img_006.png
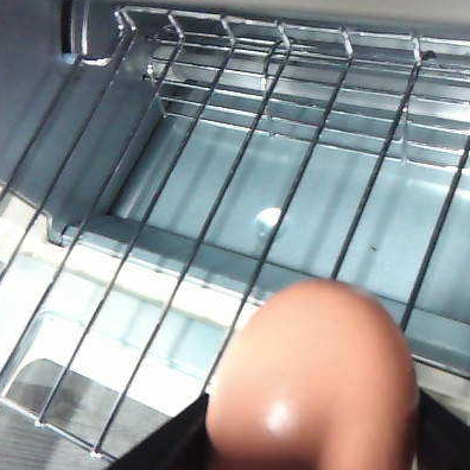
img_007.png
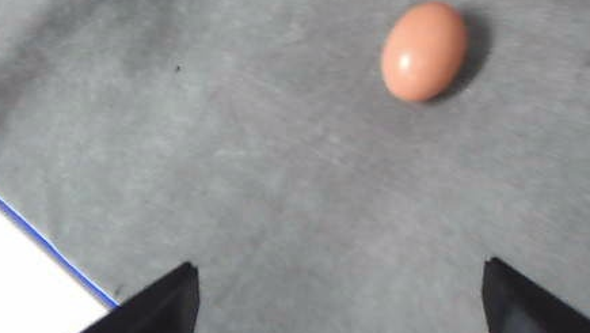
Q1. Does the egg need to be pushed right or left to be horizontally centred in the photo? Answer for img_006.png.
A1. left

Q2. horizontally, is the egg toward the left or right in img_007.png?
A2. right

